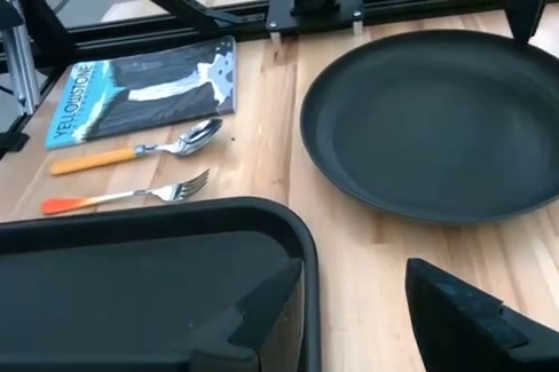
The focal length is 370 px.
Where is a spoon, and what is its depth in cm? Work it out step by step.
Position in the image: (194, 139)
Edge pixels: (61, 174), (216, 132)
Apparent span = √((216 - 61)² + (174 - 132)²) = 161 px
Real span ≈ 16.9 cm
Depth = focal length · real span / apparent span = 370 · 16.9 / 161 = 38.8 cm
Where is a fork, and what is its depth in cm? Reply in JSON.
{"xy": [175, 192], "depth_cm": 34.4}
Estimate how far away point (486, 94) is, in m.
0.372
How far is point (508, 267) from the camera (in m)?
0.263
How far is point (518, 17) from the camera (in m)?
0.340
